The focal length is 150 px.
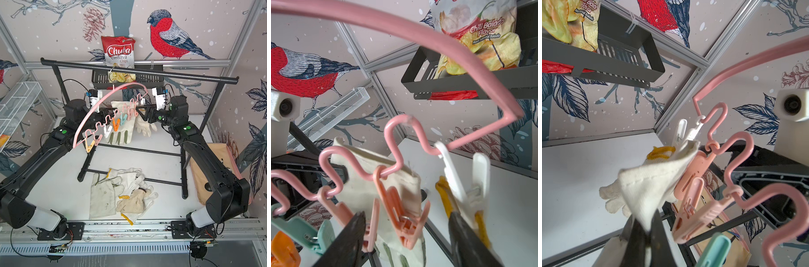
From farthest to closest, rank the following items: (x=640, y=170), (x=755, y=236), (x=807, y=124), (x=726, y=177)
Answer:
(x=755, y=236) → (x=807, y=124) → (x=726, y=177) → (x=640, y=170)

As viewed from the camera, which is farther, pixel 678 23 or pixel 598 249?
pixel 678 23

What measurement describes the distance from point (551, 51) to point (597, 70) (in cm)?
7.6

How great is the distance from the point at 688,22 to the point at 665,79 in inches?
8.95

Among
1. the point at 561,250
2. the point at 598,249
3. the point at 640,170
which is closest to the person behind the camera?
the point at 640,170

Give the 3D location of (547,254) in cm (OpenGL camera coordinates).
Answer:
(-28.2, -25.2, -28.5)

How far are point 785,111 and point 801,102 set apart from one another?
21 mm

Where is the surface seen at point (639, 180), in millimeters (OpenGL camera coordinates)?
(-17, -20, -67)

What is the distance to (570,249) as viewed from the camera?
31.8 cm

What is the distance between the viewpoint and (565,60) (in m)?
0.19

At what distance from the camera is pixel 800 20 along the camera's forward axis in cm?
57.0

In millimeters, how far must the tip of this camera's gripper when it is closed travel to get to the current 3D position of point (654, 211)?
26

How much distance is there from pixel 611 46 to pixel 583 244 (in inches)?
18.04

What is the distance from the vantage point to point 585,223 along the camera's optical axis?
1.212ft

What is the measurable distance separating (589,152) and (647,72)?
1.207ft

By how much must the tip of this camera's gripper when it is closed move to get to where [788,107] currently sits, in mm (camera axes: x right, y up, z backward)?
(143, 77, -104)

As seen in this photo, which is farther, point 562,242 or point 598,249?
point 598,249

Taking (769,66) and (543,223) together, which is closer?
(543,223)

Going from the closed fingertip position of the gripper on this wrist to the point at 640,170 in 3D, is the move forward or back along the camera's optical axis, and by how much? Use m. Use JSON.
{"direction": "back", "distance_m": 0.027}

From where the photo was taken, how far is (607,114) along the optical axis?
0.59 meters

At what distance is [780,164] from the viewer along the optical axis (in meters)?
0.20

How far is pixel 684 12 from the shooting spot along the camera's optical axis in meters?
0.49

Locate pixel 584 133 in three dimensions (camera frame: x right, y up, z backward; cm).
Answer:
(-37.8, 0.0, -55.8)

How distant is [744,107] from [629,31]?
0.52 meters

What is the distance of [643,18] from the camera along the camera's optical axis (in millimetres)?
412

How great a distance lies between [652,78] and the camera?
0.35 metres

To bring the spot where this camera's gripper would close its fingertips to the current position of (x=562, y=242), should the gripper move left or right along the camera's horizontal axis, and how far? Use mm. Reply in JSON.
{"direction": "left", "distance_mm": 249}
